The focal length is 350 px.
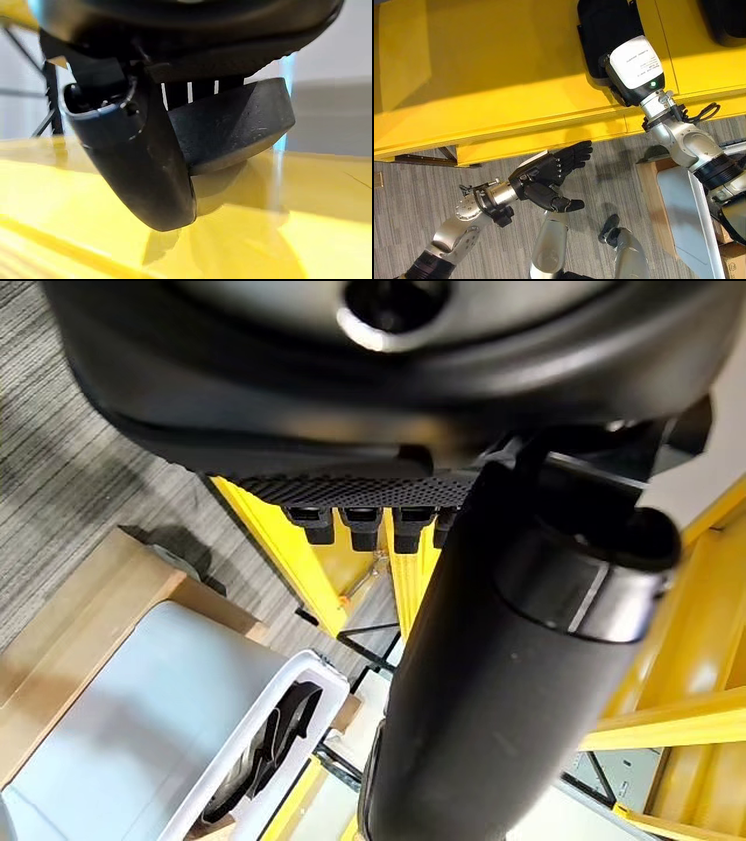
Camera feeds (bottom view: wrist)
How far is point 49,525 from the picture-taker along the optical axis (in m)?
0.599

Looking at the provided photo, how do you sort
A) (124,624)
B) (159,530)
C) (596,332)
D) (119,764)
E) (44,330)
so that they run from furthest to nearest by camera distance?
1. (159,530)
2. (124,624)
3. (119,764)
4. (44,330)
5. (596,332)

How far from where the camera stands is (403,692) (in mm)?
80

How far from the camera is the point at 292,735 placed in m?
0.838

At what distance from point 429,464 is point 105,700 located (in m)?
0.818

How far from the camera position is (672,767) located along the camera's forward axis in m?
0.877

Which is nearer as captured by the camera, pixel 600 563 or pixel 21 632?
pixel 600 563

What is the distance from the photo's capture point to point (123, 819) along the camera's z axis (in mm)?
543

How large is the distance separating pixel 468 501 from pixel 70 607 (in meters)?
0.895

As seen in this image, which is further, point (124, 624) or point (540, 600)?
point (124, 624)

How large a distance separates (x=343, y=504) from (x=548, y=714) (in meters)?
0.070

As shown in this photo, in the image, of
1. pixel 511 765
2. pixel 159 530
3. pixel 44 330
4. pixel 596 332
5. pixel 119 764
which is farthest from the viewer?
pixel 159 530

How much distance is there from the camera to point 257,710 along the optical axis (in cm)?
56.9

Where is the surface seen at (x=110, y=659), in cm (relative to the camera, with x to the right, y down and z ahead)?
(-53.2, 16.1, 67.1)

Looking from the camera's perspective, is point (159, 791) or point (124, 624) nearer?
point (159, 791)

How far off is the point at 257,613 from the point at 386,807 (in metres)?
1.235

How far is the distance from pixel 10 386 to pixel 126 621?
41.2 centimetres

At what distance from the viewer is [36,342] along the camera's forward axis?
0.482m

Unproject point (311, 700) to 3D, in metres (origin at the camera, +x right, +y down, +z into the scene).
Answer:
(-0.188, 0.304, 0.854)

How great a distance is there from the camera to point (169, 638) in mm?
670

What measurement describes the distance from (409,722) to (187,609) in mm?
747

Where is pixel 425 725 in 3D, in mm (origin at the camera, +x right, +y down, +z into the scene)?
(8, 32, 75)

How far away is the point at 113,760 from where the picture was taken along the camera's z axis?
23.19 inches
